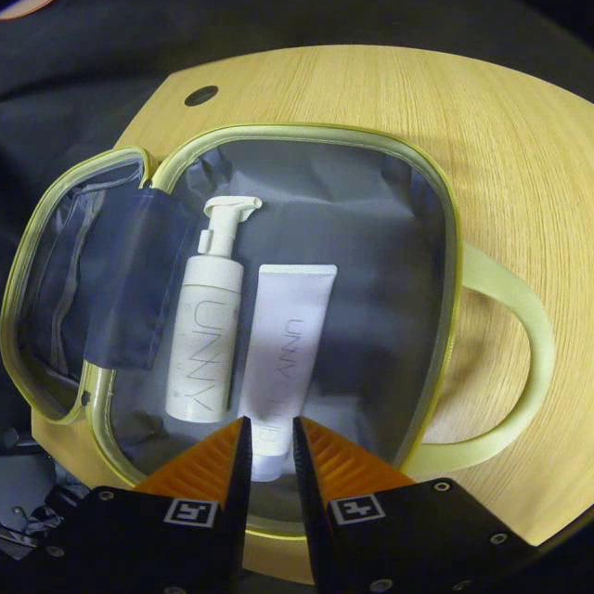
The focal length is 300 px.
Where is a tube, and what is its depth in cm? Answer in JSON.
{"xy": [285, 351], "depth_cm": 19.7}
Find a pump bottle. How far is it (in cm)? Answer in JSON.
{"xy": [204, 332], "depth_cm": 19.5}
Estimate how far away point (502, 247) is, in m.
0.174
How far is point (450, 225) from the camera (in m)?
0.130
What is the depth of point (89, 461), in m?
0.266
